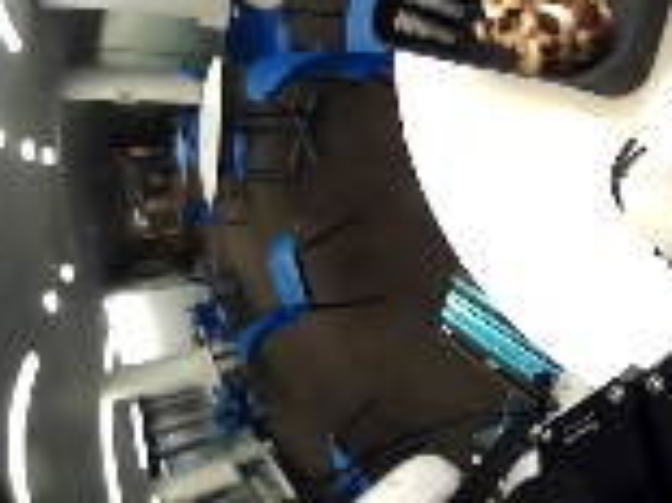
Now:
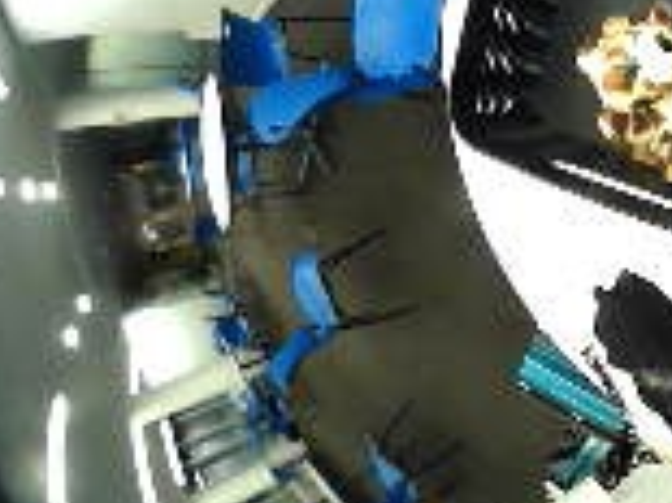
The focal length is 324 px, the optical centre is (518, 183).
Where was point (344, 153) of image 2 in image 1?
[330, 141]
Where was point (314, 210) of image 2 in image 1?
[298, 198]
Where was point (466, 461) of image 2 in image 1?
hidden
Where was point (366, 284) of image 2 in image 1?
[339, 274]
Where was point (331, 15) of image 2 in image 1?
[331, 10]
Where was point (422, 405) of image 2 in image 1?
[384, 402]
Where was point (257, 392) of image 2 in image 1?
[230, 386]
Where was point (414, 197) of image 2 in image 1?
[391, 188]
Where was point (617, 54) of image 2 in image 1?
out of view
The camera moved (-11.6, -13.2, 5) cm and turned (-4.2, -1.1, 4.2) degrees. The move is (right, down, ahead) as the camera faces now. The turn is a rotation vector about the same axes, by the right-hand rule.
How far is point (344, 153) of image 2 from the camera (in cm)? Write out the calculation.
Same point in image 1: (330, 141)
Lens distortion: too large to triangulate
Depth by eye ~ 210.3 cm
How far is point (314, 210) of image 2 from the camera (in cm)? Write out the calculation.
Same point in image 1: (298, 198)
Lens distortion: too large to triangulate
Depth by eye ~ 243.9 cm
